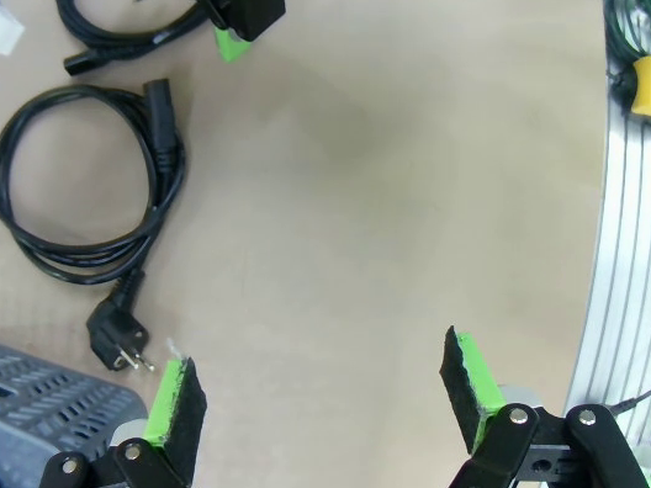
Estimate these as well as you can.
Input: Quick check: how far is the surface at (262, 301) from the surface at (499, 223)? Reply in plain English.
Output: Roughly 17.3 cm in a straight line.
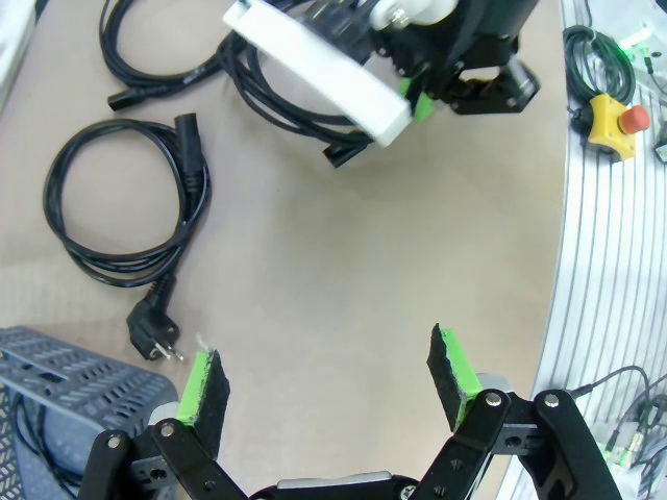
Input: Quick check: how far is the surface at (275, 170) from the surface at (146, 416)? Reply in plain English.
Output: Roughly 20.7 cm in a straight line.
